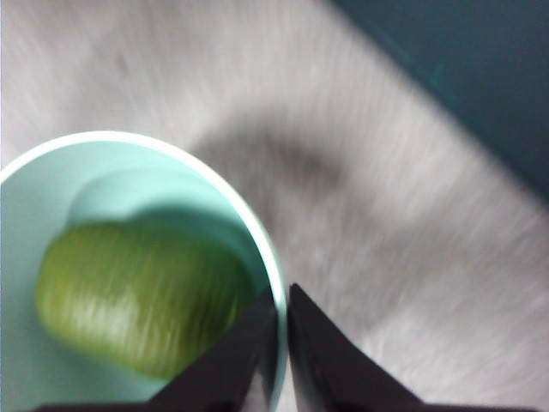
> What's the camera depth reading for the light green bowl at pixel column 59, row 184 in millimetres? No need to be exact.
Roughly 131 millimeters
